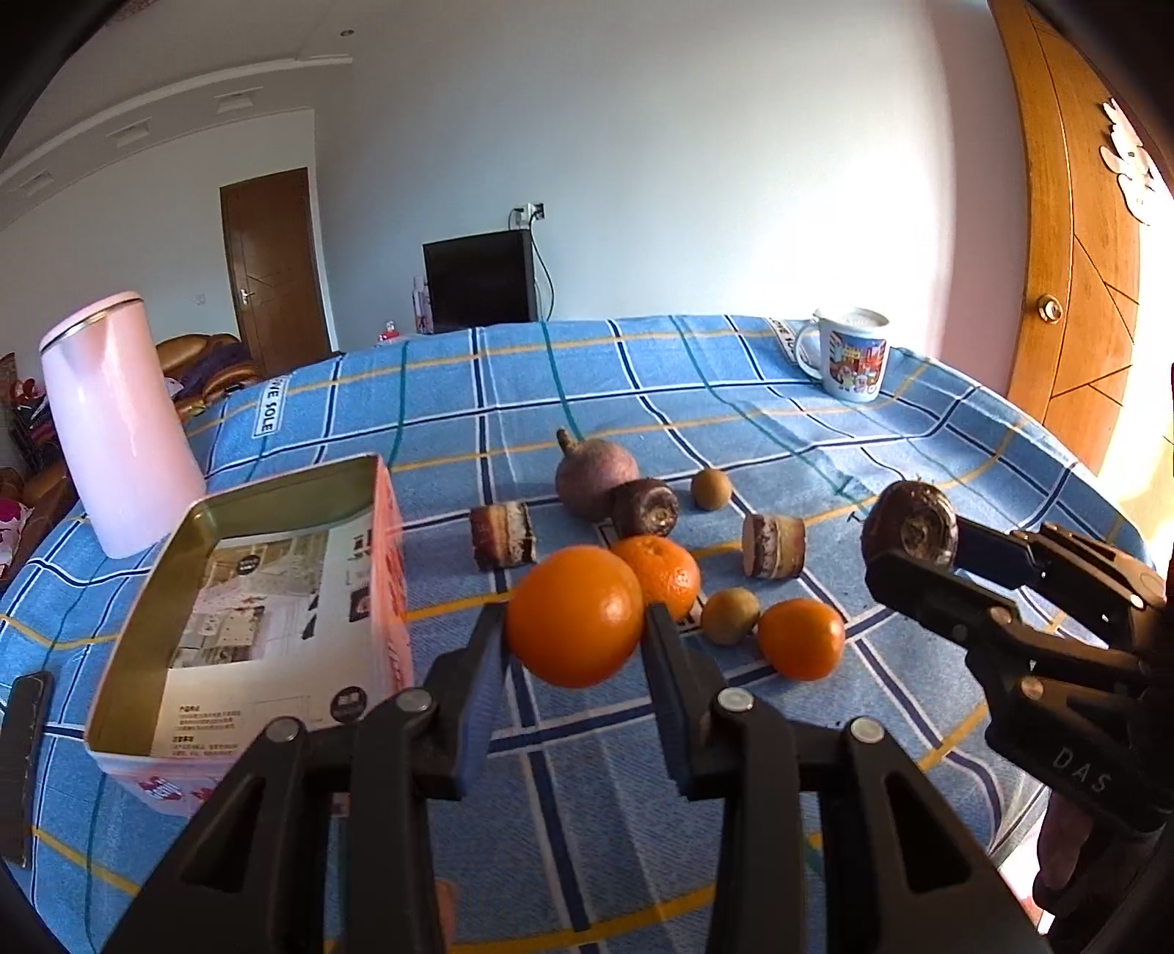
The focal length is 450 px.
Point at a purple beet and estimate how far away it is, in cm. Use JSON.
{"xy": [593, 465], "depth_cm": 24.8}
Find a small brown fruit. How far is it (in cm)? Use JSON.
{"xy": [731, 610], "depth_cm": 17.9}
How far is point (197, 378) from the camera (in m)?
2.281
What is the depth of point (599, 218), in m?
1.371
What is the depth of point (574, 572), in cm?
11.1
